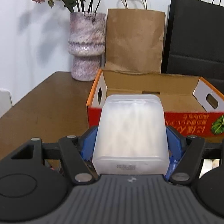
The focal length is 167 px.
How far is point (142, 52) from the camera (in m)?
0.561
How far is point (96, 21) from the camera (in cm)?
49.1
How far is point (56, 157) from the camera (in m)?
0.087
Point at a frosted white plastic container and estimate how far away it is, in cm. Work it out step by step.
Location: (131, 129)
Endpoints: (96, 134), (166, 134)
Apparent size = 166 - 96 = 70 px
True size: about 5.1 cm
Depth = focal length * true size / apparent size = 167 * 5.1 / 70 = 12.2 cm
